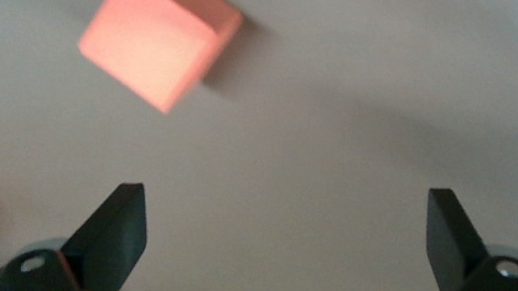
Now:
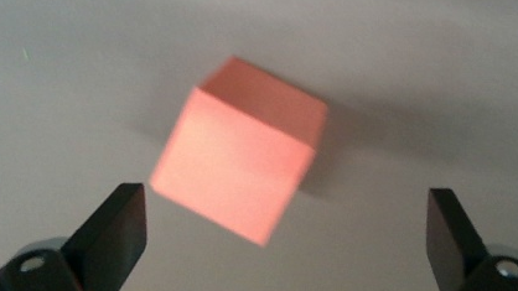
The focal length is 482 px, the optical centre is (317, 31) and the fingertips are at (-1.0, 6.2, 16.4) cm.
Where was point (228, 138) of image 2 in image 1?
[147, 13]
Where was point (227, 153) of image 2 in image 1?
[144, 26]
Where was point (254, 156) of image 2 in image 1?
[167, 32]
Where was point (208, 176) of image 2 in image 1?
[126, 43]
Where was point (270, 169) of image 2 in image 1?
[178, 44]
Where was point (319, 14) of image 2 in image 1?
out of view
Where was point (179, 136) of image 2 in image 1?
[107, 6]
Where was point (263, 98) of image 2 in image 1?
out of view
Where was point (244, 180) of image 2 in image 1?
[156, 50]
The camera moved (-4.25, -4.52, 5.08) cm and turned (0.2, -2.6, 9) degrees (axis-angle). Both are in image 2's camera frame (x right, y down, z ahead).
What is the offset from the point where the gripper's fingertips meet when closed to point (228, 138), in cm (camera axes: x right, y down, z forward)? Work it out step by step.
Match in image 1: (147, 13)
Lens distortion: small
Without the rotation = (147, 13) rotated by (-0.2, 2.6, -9) degrees = (171, 40)
Parallax in y = 40 - 138 = -98 px
Pixels from centre = 40 - 31 = 9 px
Depth = (focal length * move down - pixels from centre * move ahead) / parallax = (482 * (-4.52) - 9 * 5.08) / (-98) = (-2178.64 - 45.72) / (-98) = -2224.36 / (-98) = 22.7 cm
Right of the camera = (x - centre x) * depth / focal length = (228 - 317) * 22.7 / 482 = -4.2 cm
Down from the camera = (y - centre y) * depth / focal length = (138 - 31) * 22.7 / 482 = 5.0 cm
Offset = (right, down, depth) - fingertips = (-4.2, 5.0, 22.7) - (-1.0, 6.2, 16.4) = (-3.2, -1.2, 6.3) cm
If I closed now, would that point be between the fingertips? no
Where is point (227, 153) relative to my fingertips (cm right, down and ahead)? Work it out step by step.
Match in image 1: (144, 26)
Lens distortion: small
Without the rotation = (144, 26) rotated by (-0.2, 2.6, -9) degrees = (170, 53)
Parallax in y = 53 - 153 = -100 px
Pixels from centre = 53 - 31 = 22 px
Depth = (focal length * move down - pixels from centre * move ahead) / parallax = (482 * (-4.52) - 22 * 5.08) / (-100) = (-2178.64 - 111.76) / (-100) = -2290.4 / (-100) = 22.9 cm
Right of the camera = (x - centre x) * depth / focal length = (227 - 317) * 22.9 / 482 = -4.3 cm
Down from the camera = (y - centre y) * depth / focal length = (153 - 31) * 22.9 / 482 = 5.8 cm
Offset = (right, down, depth) - fingertips = (-4.3, 5.8, 22.9) - (-1.0, 6.2, 16.4) = (-3.3, -0.4, 6.5) cm
If I closed now, would that point be between the fingertips? no
